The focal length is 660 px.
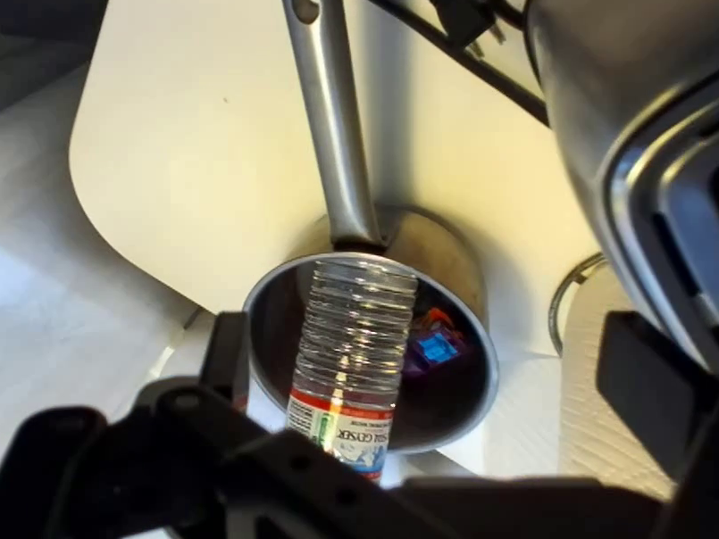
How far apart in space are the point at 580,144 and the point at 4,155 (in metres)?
0.42

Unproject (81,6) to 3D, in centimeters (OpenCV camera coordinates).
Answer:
(-43.6, -41.4, 98.9)

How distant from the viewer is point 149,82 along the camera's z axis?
1.343ft

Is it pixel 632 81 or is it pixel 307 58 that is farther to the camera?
pixel 307 58

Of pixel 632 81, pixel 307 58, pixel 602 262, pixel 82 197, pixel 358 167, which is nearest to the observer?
pixel 632 81

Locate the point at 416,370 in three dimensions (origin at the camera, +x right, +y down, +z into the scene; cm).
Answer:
(3.5, 6.4, 41.9)

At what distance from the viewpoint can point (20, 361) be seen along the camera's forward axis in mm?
438

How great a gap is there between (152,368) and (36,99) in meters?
0.23

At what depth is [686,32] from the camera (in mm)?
179

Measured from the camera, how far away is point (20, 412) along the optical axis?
0.42m

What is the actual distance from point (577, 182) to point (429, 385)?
0.24 metres

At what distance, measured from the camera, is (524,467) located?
425 mm

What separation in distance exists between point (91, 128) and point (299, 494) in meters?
0.42

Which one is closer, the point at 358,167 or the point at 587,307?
the point at 358,167

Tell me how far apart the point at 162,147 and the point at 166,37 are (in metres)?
0.08

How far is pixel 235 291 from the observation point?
50.3 cm

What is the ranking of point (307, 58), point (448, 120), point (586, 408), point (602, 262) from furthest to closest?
point (602, 262), point (448, 120), point (586, 408), point (307, 58)

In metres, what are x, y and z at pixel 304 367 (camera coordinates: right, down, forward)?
(-0.033, 0.058, 0.387)

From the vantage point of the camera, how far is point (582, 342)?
38.1 centimetres

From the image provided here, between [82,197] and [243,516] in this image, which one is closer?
[243,516]

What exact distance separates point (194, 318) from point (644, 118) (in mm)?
422

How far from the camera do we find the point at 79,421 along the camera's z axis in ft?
0.34

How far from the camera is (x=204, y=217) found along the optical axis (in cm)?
46.6
